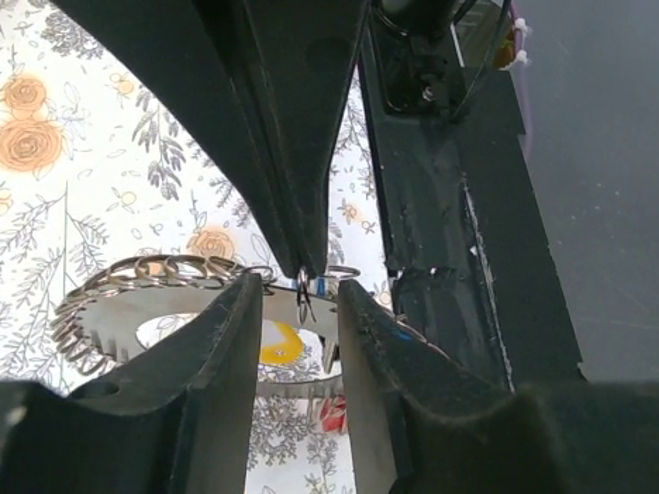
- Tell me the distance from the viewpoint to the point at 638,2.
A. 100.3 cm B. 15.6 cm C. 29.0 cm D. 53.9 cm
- D. 53.9 cm
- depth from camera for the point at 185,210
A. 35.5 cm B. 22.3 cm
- A. 35.5 cm
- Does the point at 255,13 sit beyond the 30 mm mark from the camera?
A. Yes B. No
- A. Yes
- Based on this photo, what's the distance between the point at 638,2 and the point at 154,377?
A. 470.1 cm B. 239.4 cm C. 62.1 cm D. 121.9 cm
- C. 62.1 cm
